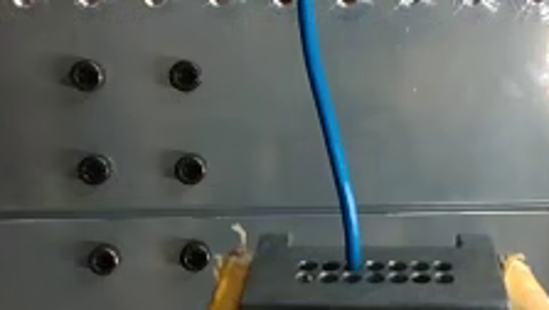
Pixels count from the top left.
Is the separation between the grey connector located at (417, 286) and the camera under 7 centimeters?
no
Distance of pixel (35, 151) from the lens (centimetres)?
~25.2 centimeters
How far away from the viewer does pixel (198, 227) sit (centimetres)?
~25.3 centimeters
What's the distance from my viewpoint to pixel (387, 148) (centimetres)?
~24.3 centimeters
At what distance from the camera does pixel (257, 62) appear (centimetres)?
~24.2 centimeters
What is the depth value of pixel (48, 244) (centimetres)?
~25.7 centimeters
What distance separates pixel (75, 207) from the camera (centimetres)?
~25.4 centimeters
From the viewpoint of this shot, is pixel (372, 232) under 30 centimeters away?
yes
